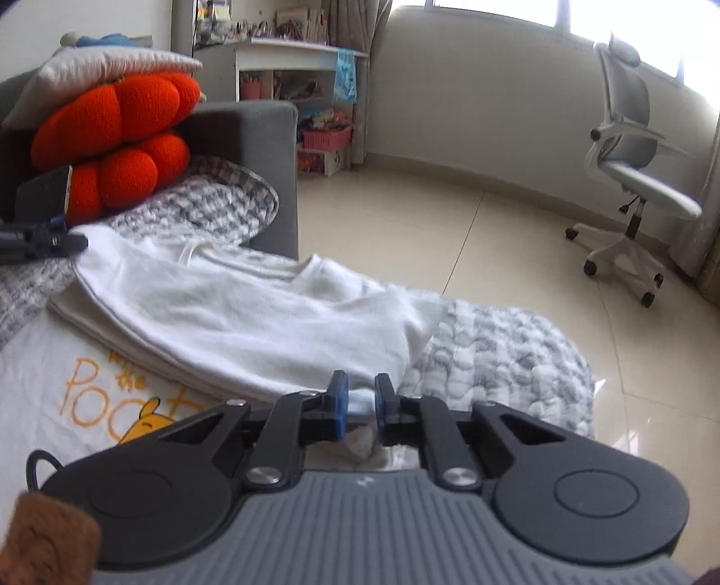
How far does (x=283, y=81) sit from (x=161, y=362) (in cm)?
184.6

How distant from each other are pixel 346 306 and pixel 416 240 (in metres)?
1.073

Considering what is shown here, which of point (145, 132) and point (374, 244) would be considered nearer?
point (145, 132)

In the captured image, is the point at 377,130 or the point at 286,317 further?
the point at 377,130

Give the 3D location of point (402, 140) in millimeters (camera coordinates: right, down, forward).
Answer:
(245, -959, 1859)

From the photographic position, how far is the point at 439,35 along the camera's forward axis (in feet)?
4.632

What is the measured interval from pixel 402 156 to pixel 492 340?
6.251ft

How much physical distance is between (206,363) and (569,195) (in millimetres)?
2011

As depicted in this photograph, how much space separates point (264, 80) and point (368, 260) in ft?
3.627

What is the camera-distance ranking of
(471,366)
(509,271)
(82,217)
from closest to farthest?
1. (471,366)
2. (82,217)
3. (509,271)

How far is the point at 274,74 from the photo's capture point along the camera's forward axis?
1.374 meters

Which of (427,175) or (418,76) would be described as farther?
(427,175)

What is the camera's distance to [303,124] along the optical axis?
1.702 m

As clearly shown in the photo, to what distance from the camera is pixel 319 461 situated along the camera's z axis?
14.8 cm

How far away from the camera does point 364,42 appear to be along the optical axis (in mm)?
1499

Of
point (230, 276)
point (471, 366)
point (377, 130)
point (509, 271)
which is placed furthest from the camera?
point (377, 130)

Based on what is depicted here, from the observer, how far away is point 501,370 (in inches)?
8.76

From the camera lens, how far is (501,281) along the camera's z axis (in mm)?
1070

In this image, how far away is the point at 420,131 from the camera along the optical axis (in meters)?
1.785

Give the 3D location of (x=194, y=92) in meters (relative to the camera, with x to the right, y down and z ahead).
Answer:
(-0.330, -0.405, 0.503)

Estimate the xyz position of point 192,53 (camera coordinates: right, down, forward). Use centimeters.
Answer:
(-66.8, -96.5, 92.1)

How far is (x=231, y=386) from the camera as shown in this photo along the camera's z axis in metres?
0.178

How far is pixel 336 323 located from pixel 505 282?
3.306ft
